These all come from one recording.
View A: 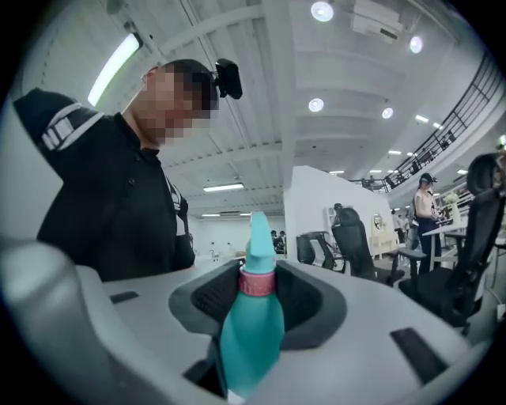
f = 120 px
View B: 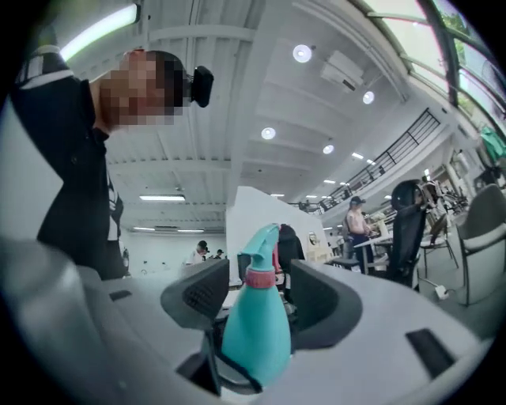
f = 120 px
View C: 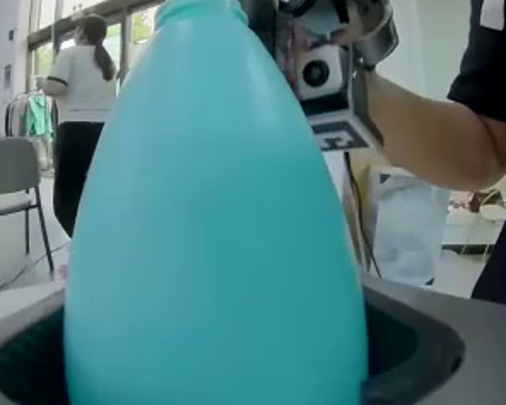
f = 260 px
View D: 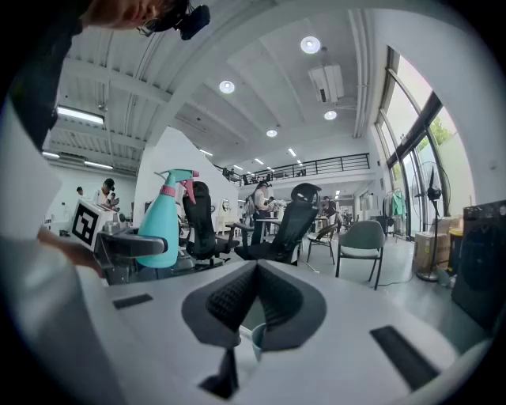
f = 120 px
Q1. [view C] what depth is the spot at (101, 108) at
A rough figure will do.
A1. Roughly 42 inches

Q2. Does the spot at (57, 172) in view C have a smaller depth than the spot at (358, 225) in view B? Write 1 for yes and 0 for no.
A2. 1

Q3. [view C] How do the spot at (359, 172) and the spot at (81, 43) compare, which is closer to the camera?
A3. The spot at (81, 43)

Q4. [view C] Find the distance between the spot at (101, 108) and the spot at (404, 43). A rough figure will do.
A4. Roughly 101 inches

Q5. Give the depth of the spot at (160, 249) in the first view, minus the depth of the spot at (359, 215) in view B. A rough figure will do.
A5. -54 inches

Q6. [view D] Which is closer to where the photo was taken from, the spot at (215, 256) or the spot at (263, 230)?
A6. The spot at (215, 256)

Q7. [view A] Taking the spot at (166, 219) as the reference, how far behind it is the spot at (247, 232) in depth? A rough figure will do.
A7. Roughly 190 inches

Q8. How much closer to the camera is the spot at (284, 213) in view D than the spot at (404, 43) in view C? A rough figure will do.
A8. 46 inches

